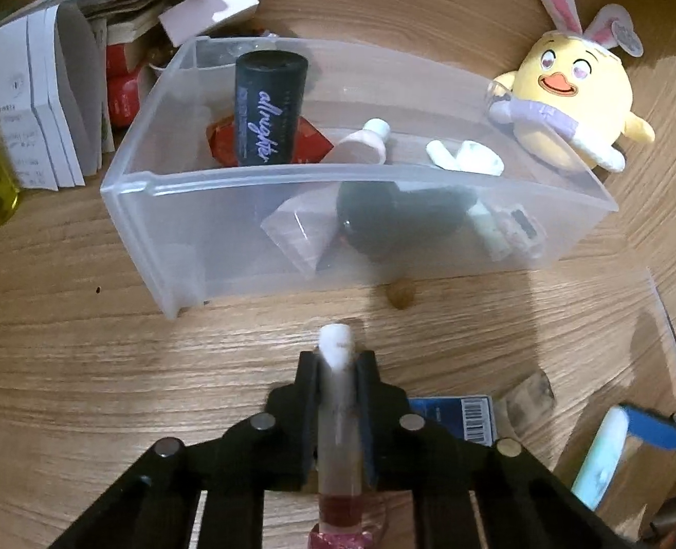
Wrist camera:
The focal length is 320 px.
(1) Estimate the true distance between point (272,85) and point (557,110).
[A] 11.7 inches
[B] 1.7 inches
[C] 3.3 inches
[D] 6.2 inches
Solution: A
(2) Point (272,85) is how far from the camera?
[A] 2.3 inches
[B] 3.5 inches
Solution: B
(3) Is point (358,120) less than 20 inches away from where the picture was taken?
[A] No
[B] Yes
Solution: B
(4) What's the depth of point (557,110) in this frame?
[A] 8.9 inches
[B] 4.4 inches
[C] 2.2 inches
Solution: A
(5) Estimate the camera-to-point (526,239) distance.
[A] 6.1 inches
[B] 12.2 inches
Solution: A
